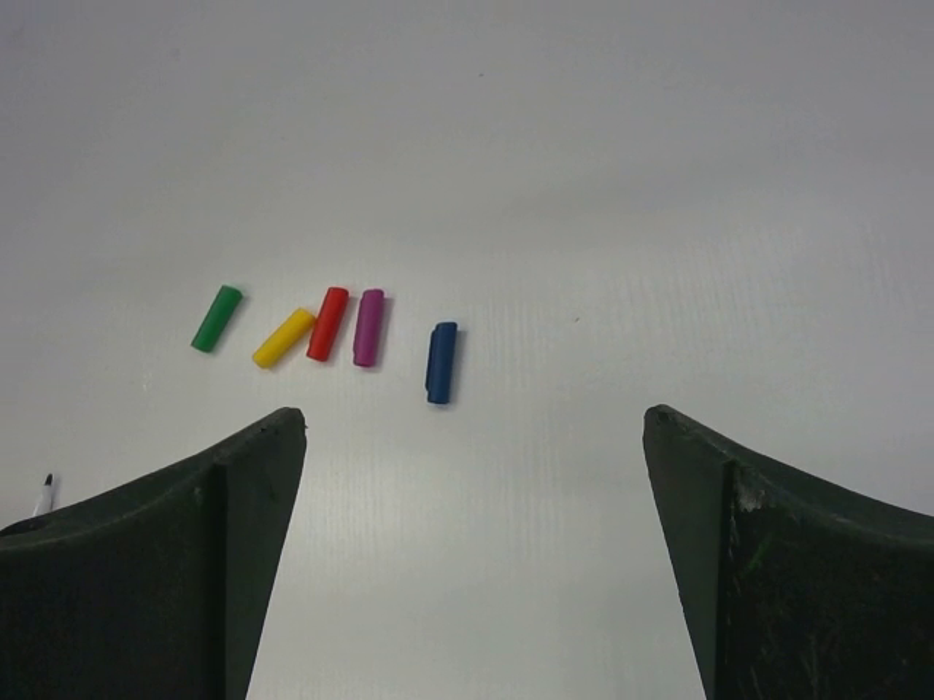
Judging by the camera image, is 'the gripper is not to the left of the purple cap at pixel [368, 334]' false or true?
true
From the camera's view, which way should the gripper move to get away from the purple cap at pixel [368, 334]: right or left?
right
